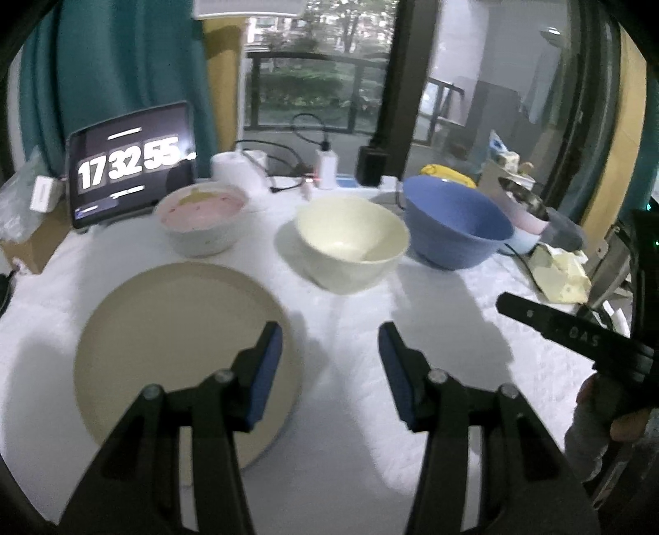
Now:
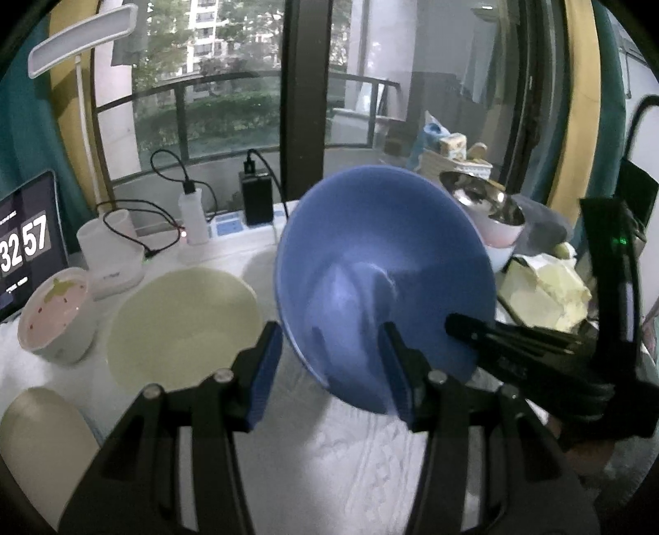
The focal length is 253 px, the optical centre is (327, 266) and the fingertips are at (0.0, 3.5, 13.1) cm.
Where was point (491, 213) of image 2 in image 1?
[527, 211]
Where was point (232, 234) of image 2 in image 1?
[351, 188]
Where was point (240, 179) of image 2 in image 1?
[361, 151]
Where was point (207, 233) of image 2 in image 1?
[333, 183]
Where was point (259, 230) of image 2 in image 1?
[371, 190]
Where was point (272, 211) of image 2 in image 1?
[380, 180]
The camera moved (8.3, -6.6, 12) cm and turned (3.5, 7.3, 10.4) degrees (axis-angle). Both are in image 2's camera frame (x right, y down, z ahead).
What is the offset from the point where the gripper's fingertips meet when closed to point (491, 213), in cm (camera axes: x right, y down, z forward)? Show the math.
Same point in image 1: (527, 211)
Lens distortion: too large to triangulate
Depth: about 25.7 cm
Right of the camera: about 20.0 cm
Down from the camera: about -6.4 cm
From the fingertips = (right, down, depth) - fingertips = (20.0, -6.4, 25.7) - (0.0, 3.5, 13.1) = (20.0, -9.9, 12.6) cm
Is that point where the fingertips would close? no
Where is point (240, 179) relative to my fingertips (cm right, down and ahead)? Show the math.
Same point in image 1: (361, 151)
Lens distortion: too large to triangulate
Depth: about 28.7 cm
Right of the camera: about -10.8 cm
Down from the camera: about -10.8 cm
From the fingertips = (right, down, depth) - fingertips = (-10.8, -10.8, 28.7) - (0.0, 3.5, 13.1) = (-10.8, -14.3, 15.6) cm
Is that point where the fingertips would close? no
